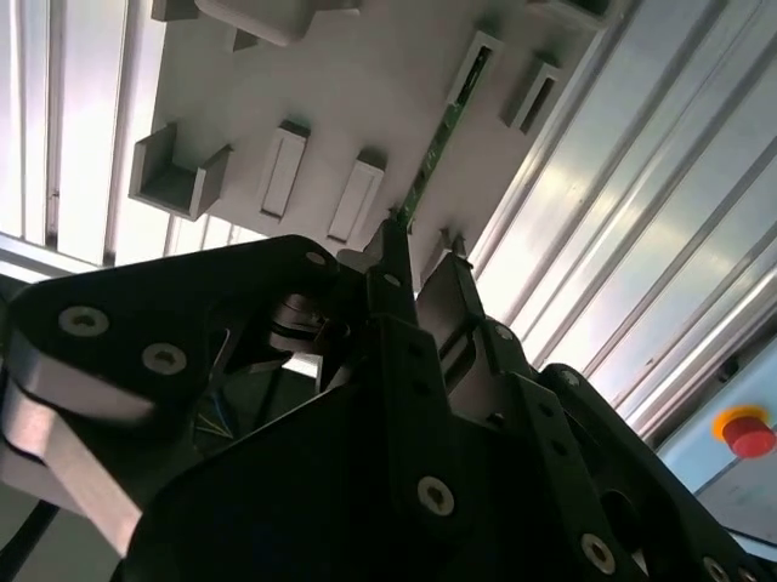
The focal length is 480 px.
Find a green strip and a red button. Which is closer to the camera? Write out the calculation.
Green strip: pixel (454, 109), depth ≈ 25.7 cm
Red button: pixel (750, 439), depth ≈ 32.6 cm
Compare the depths: 25.7 < 32.6
Answer: green strip
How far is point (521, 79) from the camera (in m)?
0.254
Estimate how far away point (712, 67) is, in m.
0.253
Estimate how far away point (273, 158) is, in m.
0.274
